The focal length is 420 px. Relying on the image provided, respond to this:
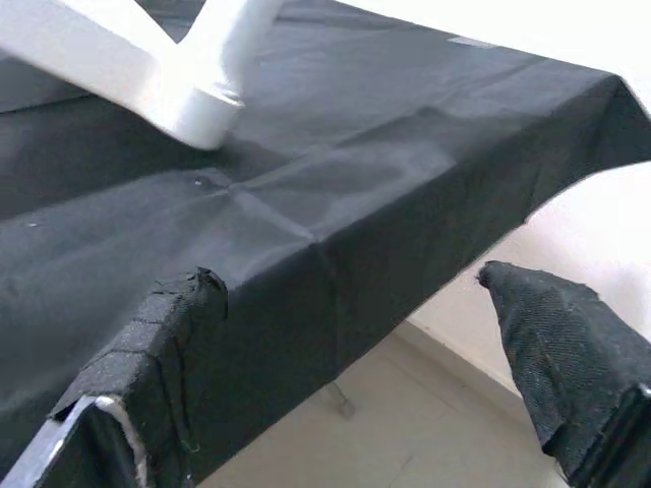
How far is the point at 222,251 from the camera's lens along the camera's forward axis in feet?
0.626

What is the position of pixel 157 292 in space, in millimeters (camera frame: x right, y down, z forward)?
(-36, 10, 87)

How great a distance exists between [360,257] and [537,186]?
237mm

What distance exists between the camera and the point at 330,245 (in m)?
0.201

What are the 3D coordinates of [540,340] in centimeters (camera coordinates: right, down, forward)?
(4.2, 1.9, 8.0)

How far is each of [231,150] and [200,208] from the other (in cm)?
6.6

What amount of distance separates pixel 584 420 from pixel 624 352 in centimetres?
1.3

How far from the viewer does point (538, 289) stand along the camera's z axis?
0.273ft

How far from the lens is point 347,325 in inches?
9.27

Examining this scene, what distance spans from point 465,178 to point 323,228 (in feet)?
0.391

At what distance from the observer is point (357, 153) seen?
0.270 m

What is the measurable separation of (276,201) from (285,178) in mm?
25

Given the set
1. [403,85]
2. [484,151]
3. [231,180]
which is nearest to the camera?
[231,180]

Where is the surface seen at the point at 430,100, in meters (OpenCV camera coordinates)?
(0.091, -0.124, 0.352)

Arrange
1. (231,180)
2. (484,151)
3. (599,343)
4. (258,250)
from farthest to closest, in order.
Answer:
(484,151) > (231,180) > (258,250) > (599,343)

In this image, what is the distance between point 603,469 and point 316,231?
15.3cm

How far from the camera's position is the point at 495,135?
0.995ft

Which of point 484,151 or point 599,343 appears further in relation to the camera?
point 484,151

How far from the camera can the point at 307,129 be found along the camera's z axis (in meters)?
0.294

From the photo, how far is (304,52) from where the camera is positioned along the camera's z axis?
17.60 inches

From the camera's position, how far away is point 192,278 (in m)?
0.090

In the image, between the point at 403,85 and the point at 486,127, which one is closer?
the point at 486,127

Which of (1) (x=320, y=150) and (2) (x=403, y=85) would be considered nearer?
(1) (x=320, y=150)
